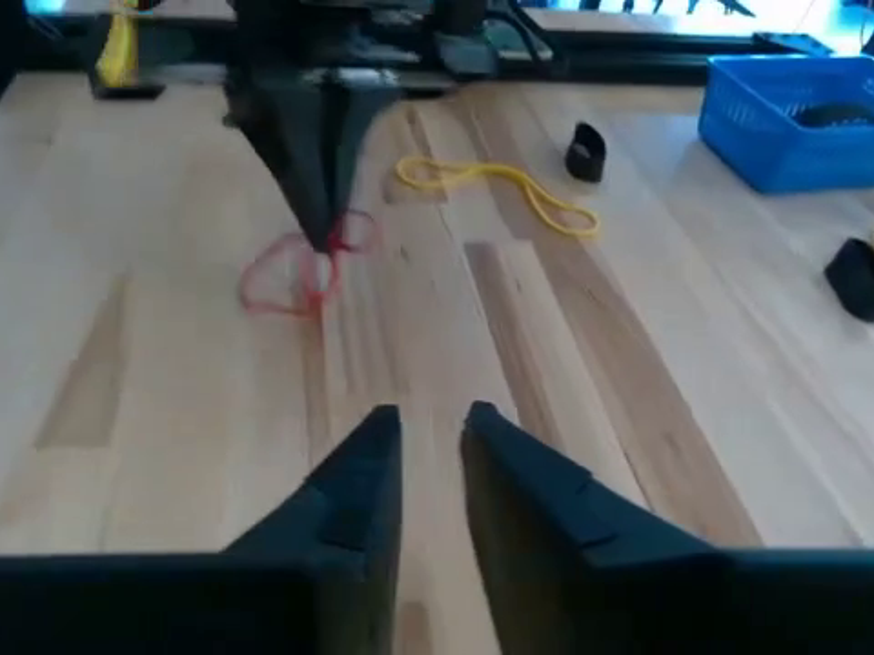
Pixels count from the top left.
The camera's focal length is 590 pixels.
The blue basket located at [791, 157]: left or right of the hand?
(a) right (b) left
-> a
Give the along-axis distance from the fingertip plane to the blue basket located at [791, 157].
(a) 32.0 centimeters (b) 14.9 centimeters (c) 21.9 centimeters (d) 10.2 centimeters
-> a
